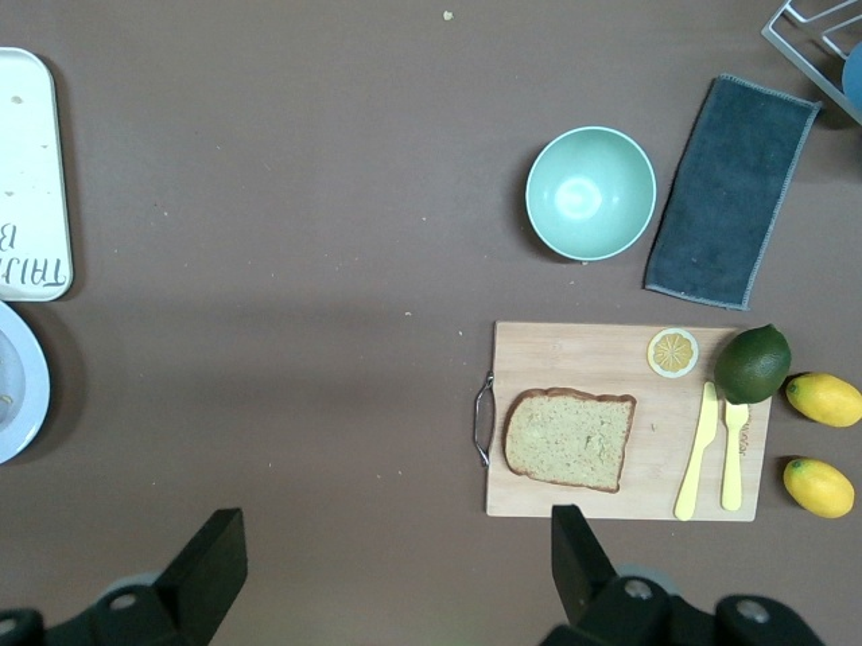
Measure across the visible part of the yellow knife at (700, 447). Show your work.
Real size: about 16.4 cm
Edge pixels: (683, 520), (714, 389)
Apparent size = sqrt((714 - 683)^2 + (520 - 389)^2) = 135 px
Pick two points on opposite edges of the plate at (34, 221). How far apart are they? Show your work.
Real size: about 26.0 cm
Edge pixels: (36, 57), (36, 300)
Apparent size = 300 - 57 = 243 px
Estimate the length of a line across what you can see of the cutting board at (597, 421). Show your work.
Real size: about 23.5 cm
Edge pixels: (495, 418), (696, 424)
Apparent size = sqrt((696 - 495)^2 + (424 - 418)^2) = 201 px
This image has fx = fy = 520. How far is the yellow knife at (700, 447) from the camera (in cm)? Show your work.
Distance = focal length * real size / apparent size = 520 * 16.4 / 135 = 63.2 cm
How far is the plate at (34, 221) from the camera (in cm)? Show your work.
Distance = focal length * real size / apparent size = 520 * 26.0 / 243 = 55.6 cm
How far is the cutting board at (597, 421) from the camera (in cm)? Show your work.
Distance = focal length * real size / apparent size = 520 * 23.5 / 201 = 60.8 cm
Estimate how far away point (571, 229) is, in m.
0.57
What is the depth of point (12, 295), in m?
0.59
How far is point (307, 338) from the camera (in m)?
0.60
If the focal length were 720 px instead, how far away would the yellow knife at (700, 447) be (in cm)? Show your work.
Distance = focal length * real size / apparent size = 720 * 16.4 / 135 = 87.5 cm
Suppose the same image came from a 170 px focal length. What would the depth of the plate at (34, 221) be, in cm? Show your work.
Distance = focal length * real size / apparent size = 170 * 26.0 / 243 = 18.2 cm
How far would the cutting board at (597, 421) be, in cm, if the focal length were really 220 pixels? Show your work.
Distance = focal length * real size / apparent size = 220 * 23.5 / 201 = 25.7 cm
